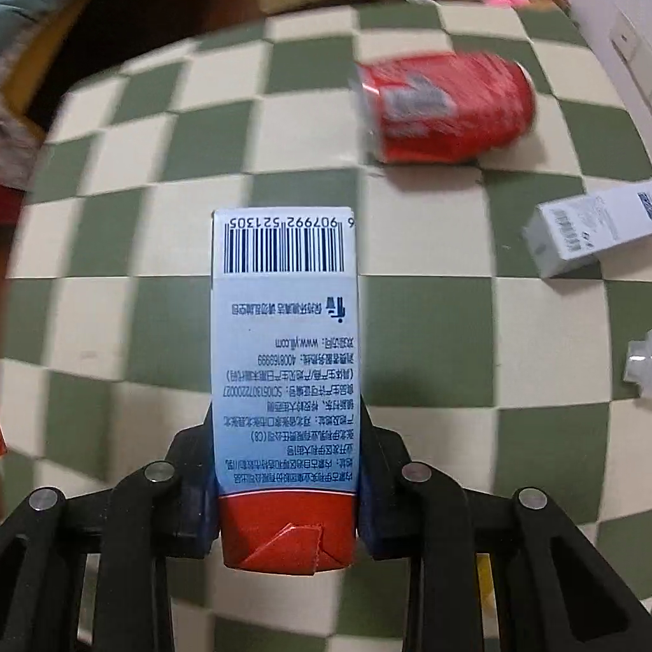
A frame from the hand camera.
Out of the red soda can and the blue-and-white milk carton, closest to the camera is the blue-and-white milk carton.
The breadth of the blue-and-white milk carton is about 3.3 centimetres.
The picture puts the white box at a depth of 16.1 centimetres.
